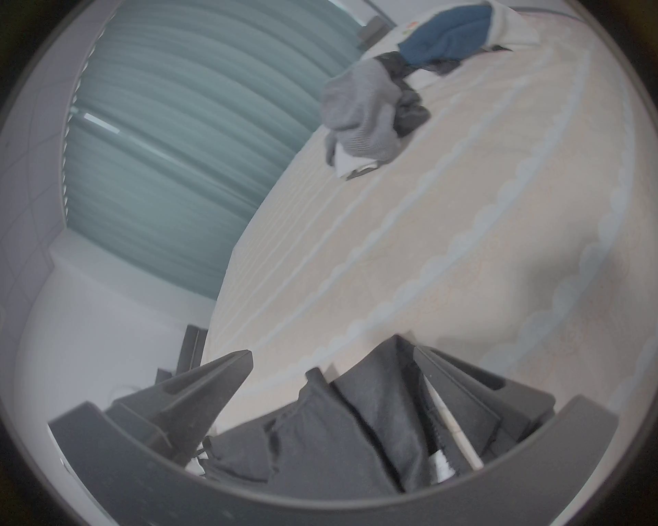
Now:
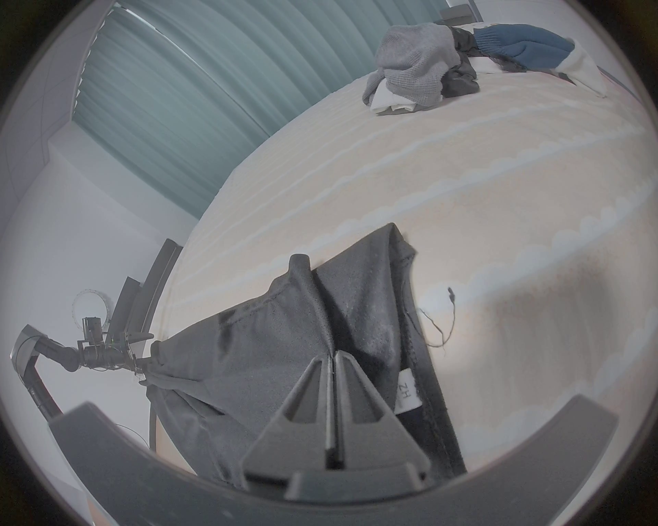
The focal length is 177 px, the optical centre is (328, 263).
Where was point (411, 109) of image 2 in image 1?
[375, 166]
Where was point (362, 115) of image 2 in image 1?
[332, 181]
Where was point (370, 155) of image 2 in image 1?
[354, 236]
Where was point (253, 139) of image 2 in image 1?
[242, 215]
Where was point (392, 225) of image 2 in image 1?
[396, 336]
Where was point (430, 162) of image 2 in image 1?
[414, 237]
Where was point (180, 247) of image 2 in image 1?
[203, 330]
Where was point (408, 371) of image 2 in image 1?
[439, 452]
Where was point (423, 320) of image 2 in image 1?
[444, 415]
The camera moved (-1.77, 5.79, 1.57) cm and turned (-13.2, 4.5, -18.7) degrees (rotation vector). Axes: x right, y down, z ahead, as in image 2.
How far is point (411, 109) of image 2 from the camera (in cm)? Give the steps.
Match in image 1: (375, 166)
Lens distortion: too large to triangulate
Estimated depth ≈ 19.0 cm
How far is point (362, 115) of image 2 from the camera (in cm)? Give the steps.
Match in image 1: (332, 181)
Lens distortion: too large to triangulate
Estimated depth ≈ 28.3 cm
